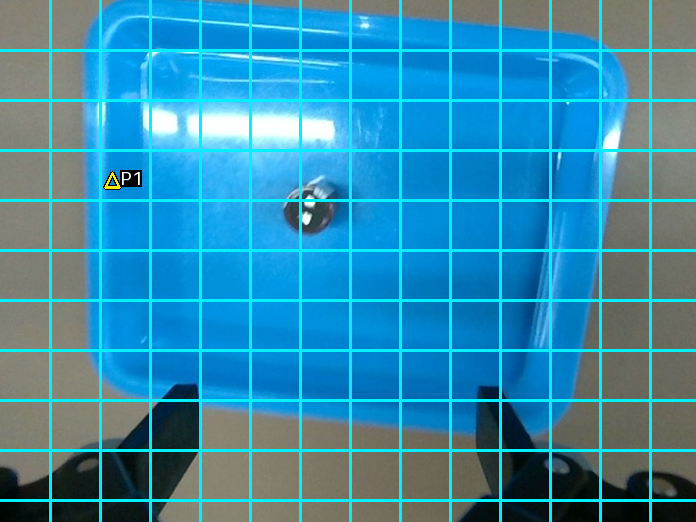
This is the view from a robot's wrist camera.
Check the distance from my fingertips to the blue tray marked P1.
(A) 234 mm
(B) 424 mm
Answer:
A
